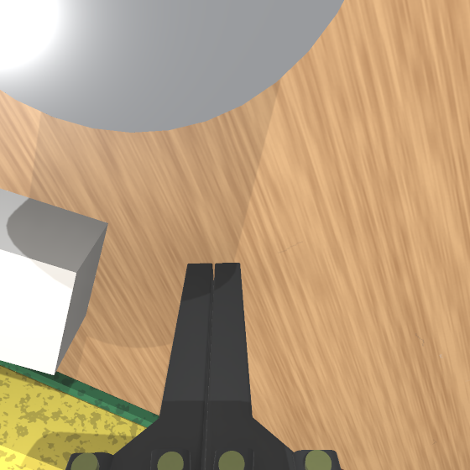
| forward end effector travel left to the surface at x=334, y=21 | 2.0 cm |
| the sponge seen at x=60, y=420 left-right relation to gripper | left |
| fingertips to the surface at x=41, y=170 along approach axis | 1.7 cm |
